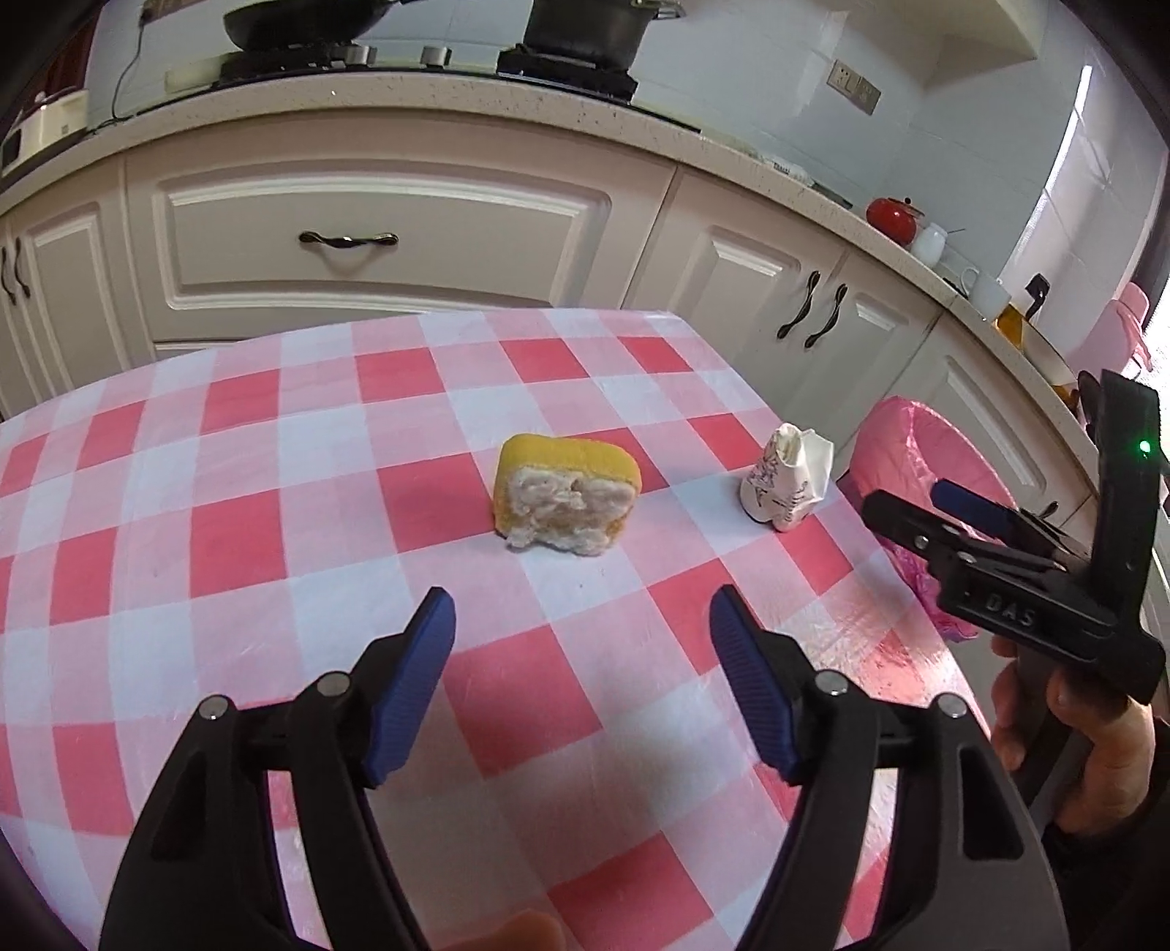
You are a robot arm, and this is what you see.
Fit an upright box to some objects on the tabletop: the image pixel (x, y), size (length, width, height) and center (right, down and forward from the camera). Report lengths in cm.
- yellow sponge: [576, 496], [6.2, 3.0, 5.5], [-1.4, 1.4, 21.8] cm

